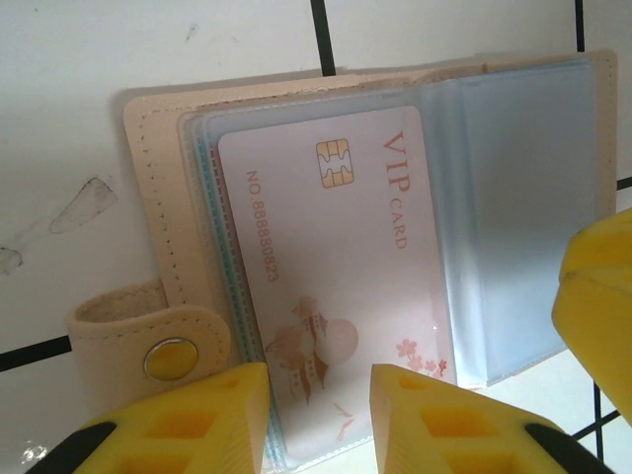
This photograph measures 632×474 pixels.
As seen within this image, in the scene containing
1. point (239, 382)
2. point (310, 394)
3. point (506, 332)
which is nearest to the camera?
point (239, 382)

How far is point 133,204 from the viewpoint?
0.294 feet

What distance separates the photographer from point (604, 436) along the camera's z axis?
0.169 m

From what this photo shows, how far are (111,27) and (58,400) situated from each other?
8.4cm

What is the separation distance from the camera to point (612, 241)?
0.089 metres

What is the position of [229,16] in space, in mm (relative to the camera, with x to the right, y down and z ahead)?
(-20, -53, 93)

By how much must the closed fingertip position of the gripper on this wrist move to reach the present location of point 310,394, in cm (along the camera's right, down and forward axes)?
(-0.2, 0.7, 1.0)

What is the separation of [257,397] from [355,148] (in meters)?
0.064

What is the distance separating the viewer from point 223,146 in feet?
0.299

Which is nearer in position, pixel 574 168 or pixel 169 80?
pixel 169 80

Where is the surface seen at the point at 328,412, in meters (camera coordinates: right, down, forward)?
(0.004, 0.048, 0.107)

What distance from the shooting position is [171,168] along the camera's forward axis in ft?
0.293

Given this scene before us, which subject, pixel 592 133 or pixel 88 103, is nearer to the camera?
pixel 88 103

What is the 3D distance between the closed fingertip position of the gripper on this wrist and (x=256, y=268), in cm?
3.1

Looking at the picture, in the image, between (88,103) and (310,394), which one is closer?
(88,103)

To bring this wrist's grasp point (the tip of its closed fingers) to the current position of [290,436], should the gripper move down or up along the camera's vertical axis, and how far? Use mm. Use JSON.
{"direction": "down", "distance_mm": 19}

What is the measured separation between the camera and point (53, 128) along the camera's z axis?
0.082 meters

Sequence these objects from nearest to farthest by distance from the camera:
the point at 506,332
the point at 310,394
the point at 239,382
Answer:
the point at 239,382, the point at 310,394, the point at 506,332

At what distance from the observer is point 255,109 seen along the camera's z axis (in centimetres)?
9.3

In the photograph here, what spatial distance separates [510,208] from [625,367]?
0.202ft

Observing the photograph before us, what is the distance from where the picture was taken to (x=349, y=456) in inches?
4.71

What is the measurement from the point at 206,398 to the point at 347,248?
1.98 inches

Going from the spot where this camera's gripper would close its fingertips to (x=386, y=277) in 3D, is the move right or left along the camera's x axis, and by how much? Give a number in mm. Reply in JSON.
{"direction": "right", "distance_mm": 19}

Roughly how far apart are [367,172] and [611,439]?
172 mm

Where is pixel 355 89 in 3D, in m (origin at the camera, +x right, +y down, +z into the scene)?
(0.011, -0.039, 0.103)

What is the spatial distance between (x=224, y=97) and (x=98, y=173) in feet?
0.110

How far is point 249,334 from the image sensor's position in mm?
97
